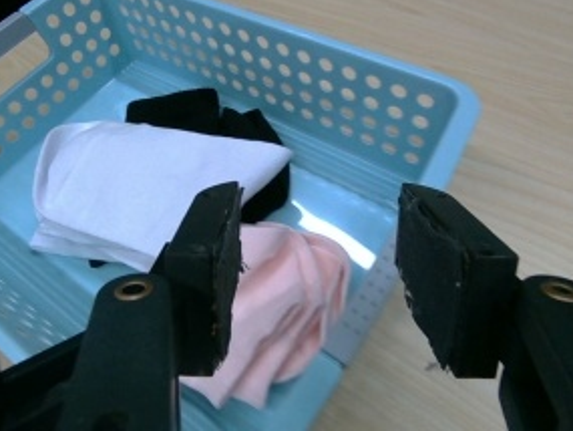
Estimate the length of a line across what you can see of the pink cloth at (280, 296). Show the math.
Real size ≈ 9.4 cm
Edge pixels: (239, 400), (306, 231)
Apparent size = sqrt((306 - 239)^2 + (400 - 231)^2) = 182 px
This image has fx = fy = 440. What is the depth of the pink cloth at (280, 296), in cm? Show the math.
Distance from the camera = focal length * real size / apparent size = 440 * 9.4 / 182 = 22.7 cm
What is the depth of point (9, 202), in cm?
30.8
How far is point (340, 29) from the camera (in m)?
0.37
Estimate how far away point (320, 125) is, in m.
0.29
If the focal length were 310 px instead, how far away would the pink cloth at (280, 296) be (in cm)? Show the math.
Distance from the camera = focal length * real size / apparent size = 310 * 9.4 / 182 = 16.0 cm
